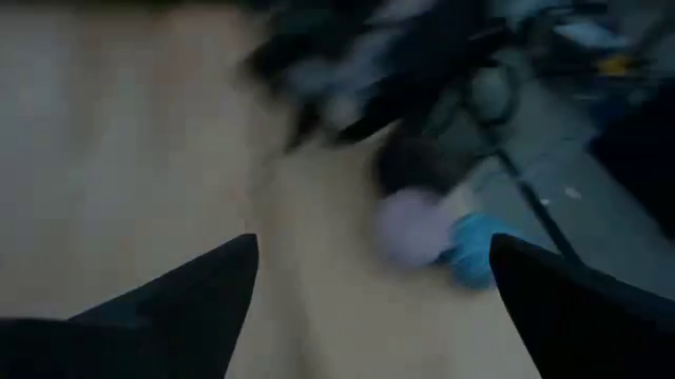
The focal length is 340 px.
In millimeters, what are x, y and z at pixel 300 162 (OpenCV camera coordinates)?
(-41, -29, 341)

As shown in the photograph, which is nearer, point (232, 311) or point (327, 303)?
point (232, 311)

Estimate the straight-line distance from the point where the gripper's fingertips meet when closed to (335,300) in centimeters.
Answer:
17.9

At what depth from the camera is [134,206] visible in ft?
1.080

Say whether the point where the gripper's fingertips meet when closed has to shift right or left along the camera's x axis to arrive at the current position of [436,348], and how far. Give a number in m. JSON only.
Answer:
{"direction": "right", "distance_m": 0.064}

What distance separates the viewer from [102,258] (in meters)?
0.297

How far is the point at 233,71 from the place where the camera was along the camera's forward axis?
1.517 feet

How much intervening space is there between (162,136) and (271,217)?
17.9 centimetres

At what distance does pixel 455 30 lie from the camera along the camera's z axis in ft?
0.963

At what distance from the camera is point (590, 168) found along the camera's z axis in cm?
174.7

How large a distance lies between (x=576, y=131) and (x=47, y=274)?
224.8 cm

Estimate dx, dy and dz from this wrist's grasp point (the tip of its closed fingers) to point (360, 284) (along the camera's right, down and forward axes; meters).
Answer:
(0.005, 0.059, 0.176)

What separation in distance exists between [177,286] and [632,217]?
6.909ft

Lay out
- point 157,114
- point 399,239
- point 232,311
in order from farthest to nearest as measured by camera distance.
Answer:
point 157,114 > point 399,239 > point 232,311

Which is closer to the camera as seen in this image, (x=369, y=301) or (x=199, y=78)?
(x=369, y=301)

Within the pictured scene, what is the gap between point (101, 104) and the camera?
387 mm

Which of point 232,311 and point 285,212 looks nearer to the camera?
point 232,311

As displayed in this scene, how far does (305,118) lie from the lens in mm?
336

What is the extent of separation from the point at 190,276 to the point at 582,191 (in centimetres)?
197.7

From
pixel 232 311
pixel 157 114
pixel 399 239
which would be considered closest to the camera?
pixel 232 311

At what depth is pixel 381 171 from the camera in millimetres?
333

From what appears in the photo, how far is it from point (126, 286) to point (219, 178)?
0.441 feet

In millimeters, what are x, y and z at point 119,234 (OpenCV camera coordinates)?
(-203, 39, 311)

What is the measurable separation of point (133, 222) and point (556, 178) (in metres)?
1.825

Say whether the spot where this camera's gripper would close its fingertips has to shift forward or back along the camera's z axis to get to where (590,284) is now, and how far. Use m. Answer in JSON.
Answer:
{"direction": "back", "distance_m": 0.039}

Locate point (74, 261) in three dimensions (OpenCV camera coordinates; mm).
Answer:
(-229, 60, 291)

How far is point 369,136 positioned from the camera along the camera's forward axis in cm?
37.1
